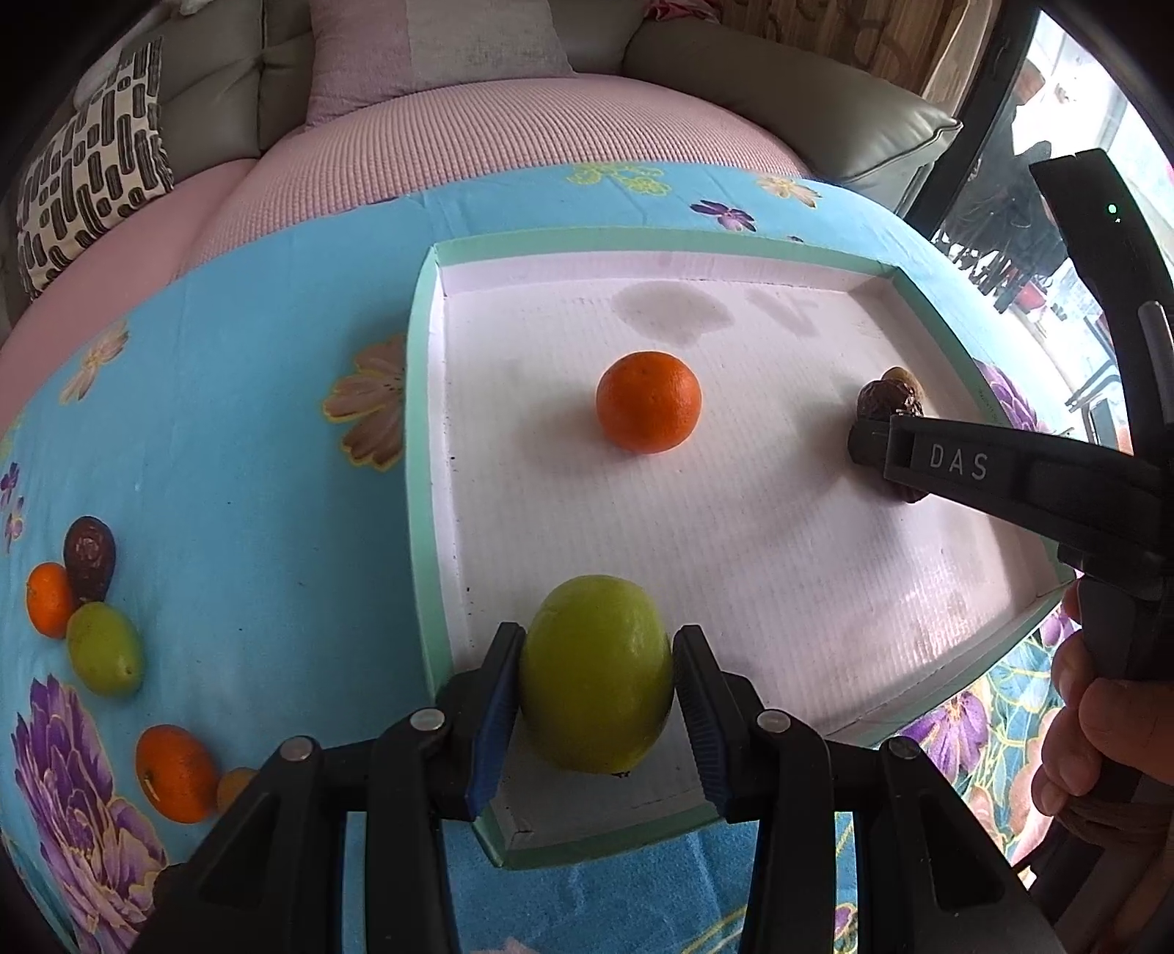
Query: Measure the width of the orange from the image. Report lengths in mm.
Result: 36 millimetres
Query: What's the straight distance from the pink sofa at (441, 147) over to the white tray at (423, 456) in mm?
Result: 363 millimetres
